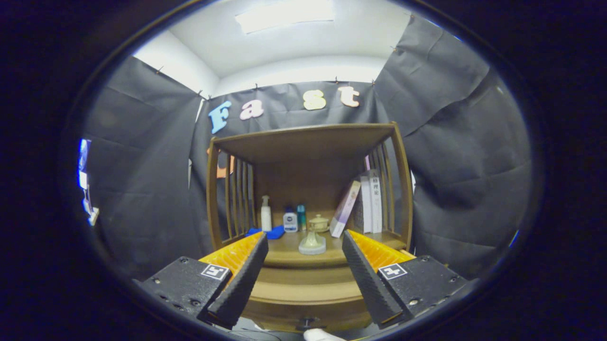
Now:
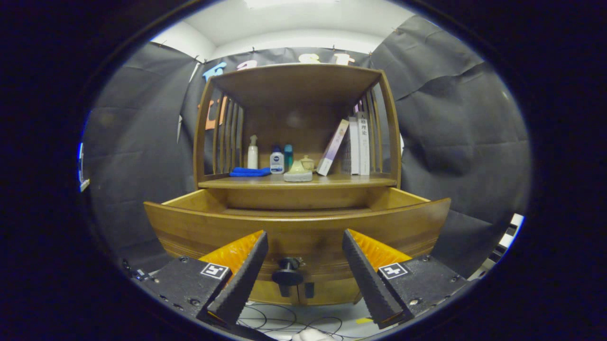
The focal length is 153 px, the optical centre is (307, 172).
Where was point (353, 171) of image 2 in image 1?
[365, 230]
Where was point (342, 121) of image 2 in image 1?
[354, 183]
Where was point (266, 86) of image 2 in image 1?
[272, 148]
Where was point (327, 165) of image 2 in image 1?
[341, 228]
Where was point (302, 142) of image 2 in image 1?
[314, 200]
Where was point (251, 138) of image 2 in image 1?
[262, 197]
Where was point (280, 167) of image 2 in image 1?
[294, 227]
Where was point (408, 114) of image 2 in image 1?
[418, 151]
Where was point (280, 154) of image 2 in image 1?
[293, 214]
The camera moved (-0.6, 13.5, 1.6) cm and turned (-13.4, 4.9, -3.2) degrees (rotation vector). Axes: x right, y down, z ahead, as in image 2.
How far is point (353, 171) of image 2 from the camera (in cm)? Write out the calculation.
Match in image 1: (365, 230)
Lens distortion: too large to triangulate
Depth ~ 52.1 cm
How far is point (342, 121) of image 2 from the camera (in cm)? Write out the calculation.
Match in image 1: (354, 183)
Lens distortion: too large to triangulate
Depth ~ 50.4 cm
